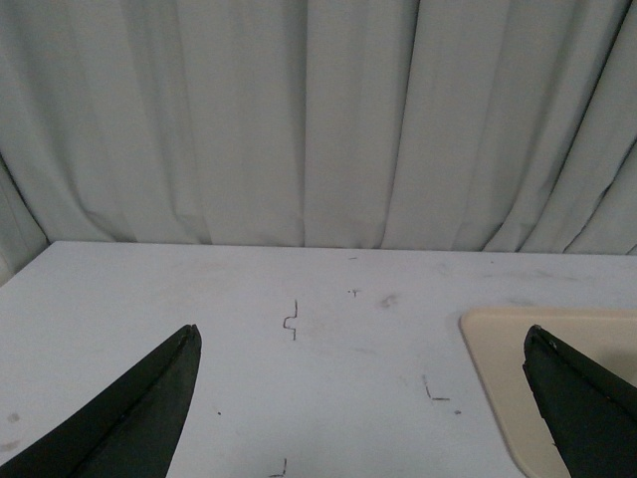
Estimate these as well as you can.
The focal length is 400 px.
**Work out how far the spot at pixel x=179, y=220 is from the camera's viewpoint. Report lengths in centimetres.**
59.9 cm

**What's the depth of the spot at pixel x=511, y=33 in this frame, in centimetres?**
44.7 cm

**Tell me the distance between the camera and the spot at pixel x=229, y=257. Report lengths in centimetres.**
60.7 cm

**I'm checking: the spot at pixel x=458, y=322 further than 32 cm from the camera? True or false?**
true

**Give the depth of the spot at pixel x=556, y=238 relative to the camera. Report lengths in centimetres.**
60.9 cm

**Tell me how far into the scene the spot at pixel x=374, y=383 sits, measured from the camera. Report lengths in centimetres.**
40.8 cm

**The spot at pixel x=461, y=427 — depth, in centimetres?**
36.5 cm

